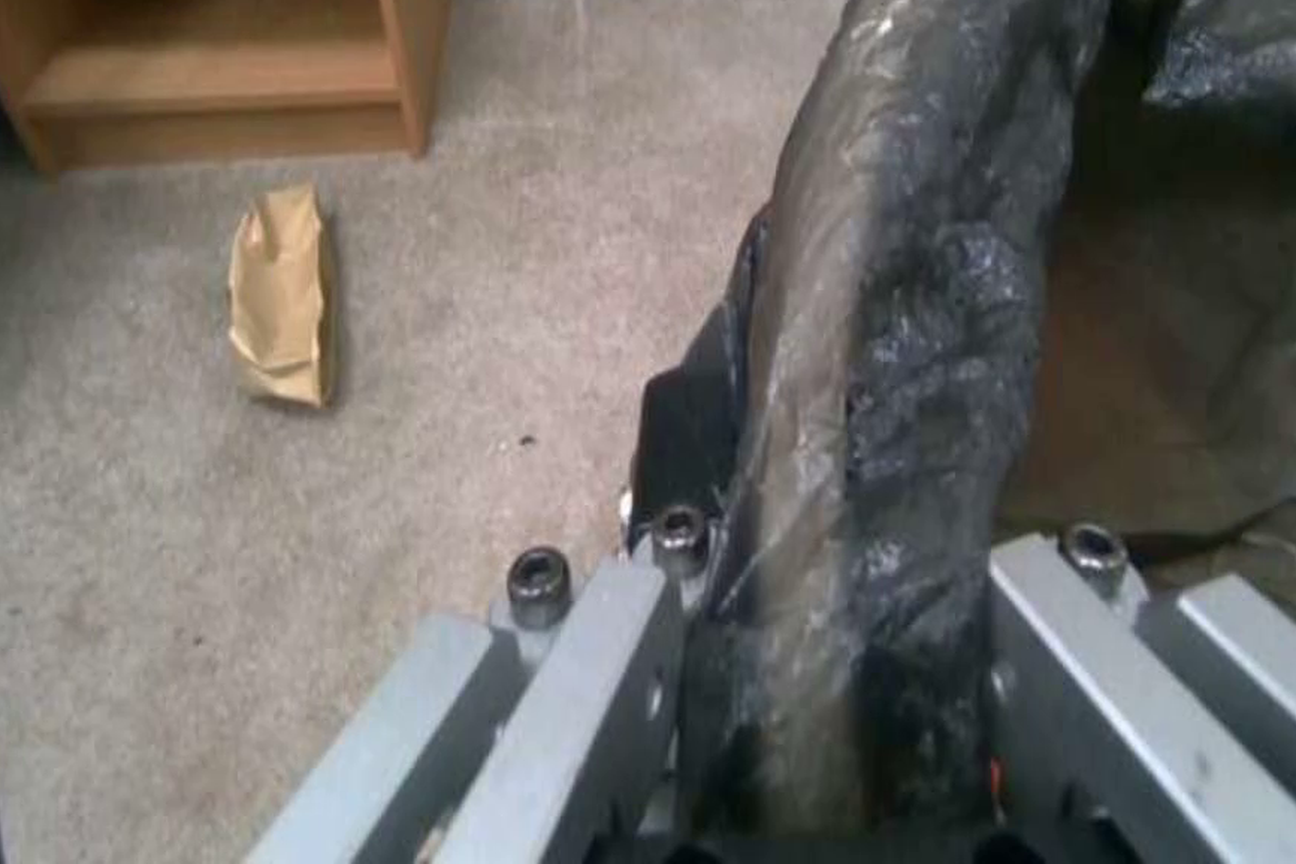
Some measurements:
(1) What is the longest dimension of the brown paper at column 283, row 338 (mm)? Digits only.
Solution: 194
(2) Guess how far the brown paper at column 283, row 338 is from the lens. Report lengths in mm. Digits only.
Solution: 673
